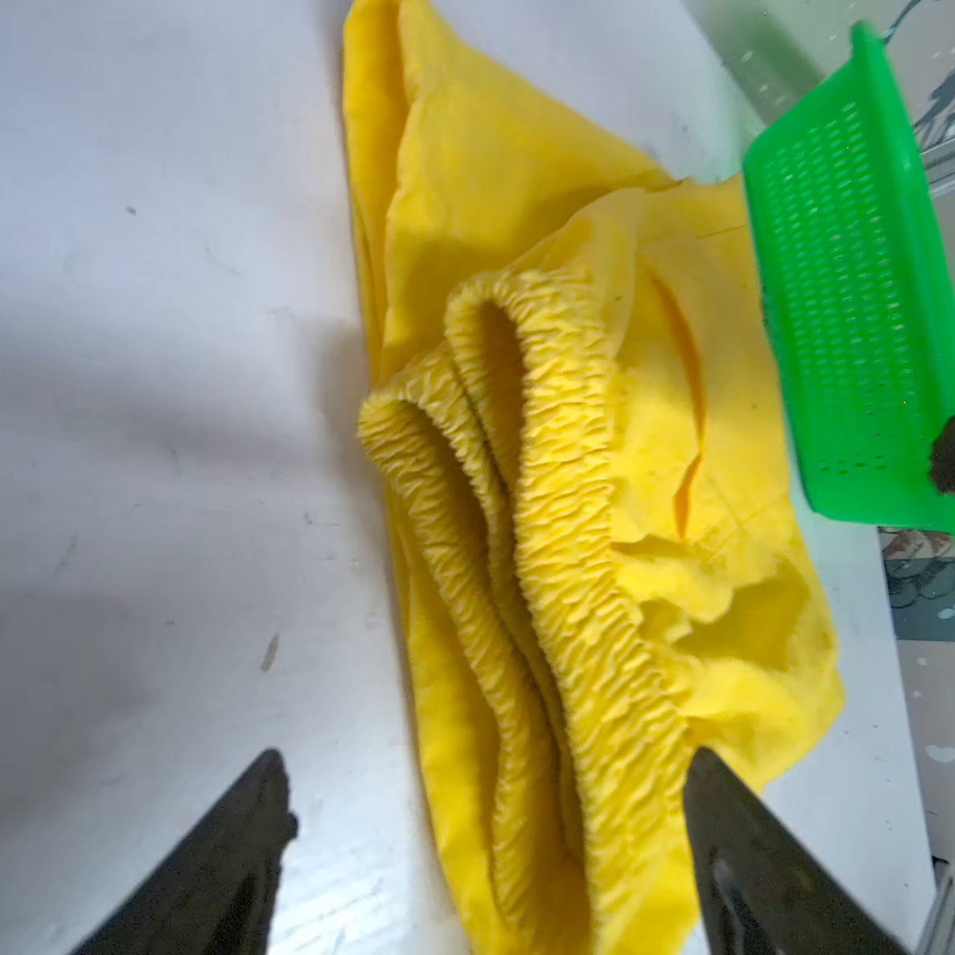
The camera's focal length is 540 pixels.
[request] If the end effector should aim straight at the green perforated plastic basket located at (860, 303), what in-plane move is needed, in millimeters? No need to be exact. Reply in plain English.
[reply] Lining up the fingers on the green perforated plastic basket means moving them 273 mm to the right and 13 mm up.
